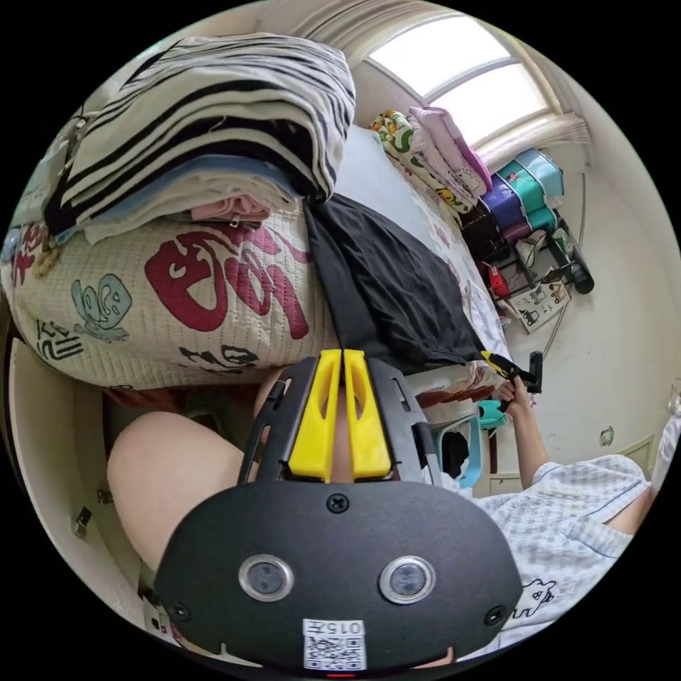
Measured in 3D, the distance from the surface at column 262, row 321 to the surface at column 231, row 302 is 47 millimeters.
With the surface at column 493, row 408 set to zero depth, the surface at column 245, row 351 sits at -1763 millimeters.
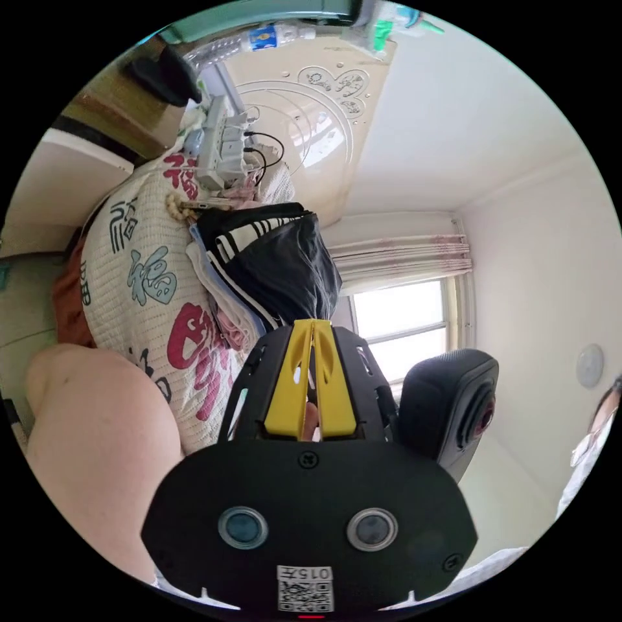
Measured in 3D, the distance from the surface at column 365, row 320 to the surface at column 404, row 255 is 1196 millimeters.
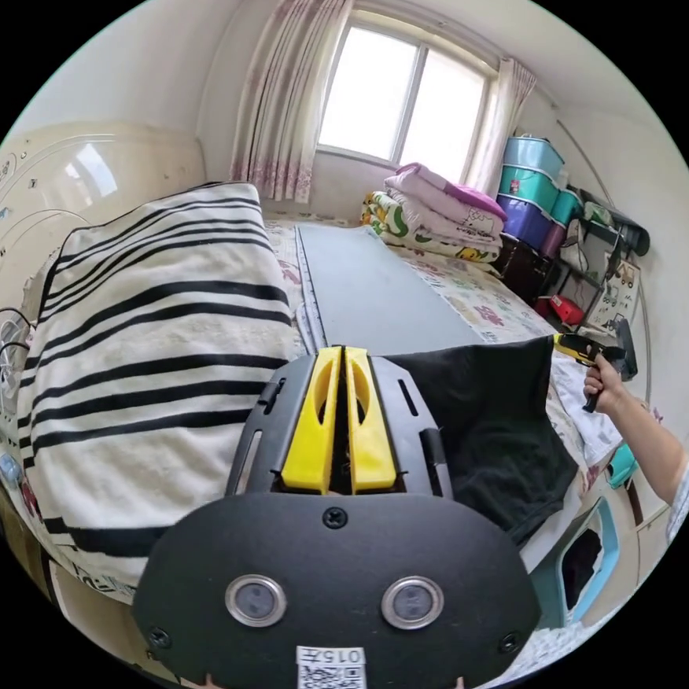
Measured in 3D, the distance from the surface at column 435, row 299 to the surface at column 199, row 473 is 902 millimeters.
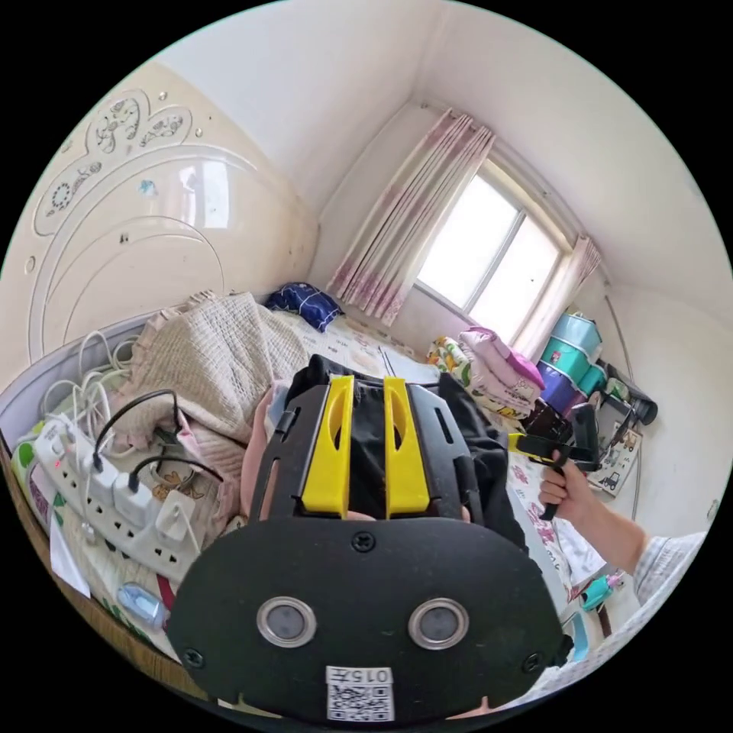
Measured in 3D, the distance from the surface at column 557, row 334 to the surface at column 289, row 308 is 3061 millimeters.
